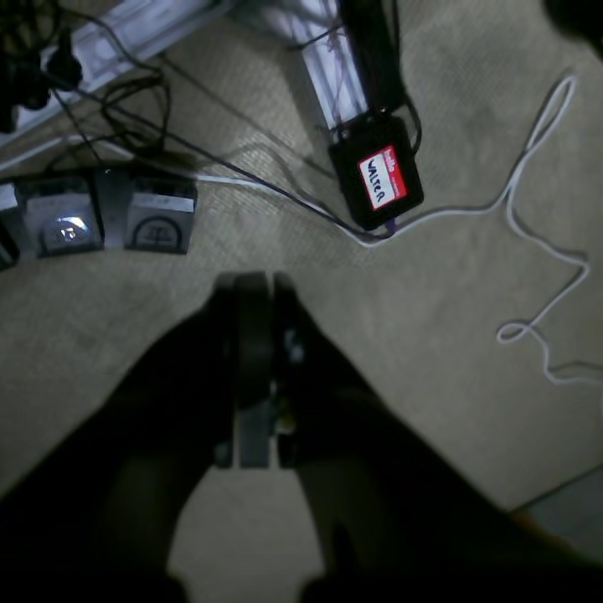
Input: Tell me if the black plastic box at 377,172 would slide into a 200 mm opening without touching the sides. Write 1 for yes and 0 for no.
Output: 1
